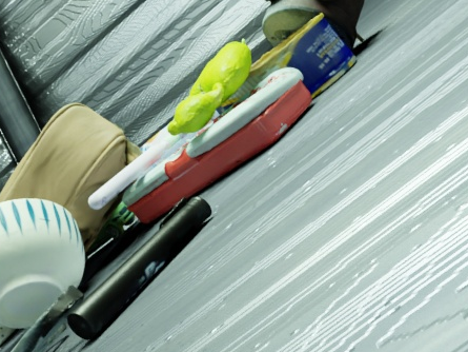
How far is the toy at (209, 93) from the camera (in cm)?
78.2
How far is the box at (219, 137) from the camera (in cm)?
80.7
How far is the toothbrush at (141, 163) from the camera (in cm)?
84.6
